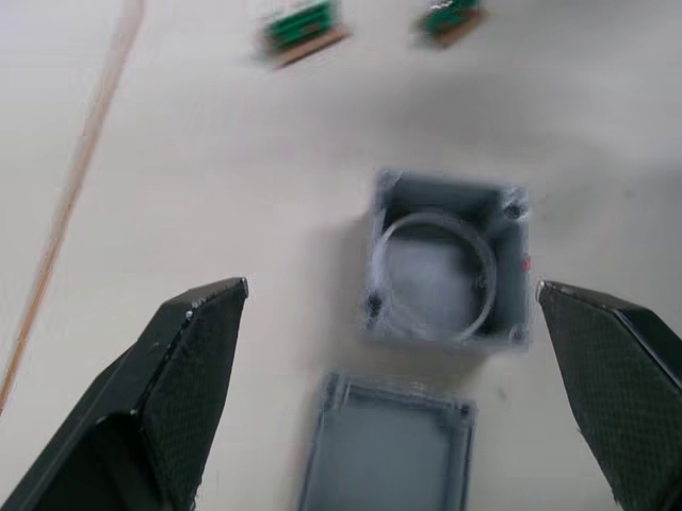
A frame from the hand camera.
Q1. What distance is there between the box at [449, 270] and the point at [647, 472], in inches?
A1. 6.0

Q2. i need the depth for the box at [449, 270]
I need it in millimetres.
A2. 215

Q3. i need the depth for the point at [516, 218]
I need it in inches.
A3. 7.5

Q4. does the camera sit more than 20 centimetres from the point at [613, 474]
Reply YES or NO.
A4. NO.

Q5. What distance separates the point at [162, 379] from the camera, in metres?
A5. 0.061

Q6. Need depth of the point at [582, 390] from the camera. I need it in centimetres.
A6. 8.4

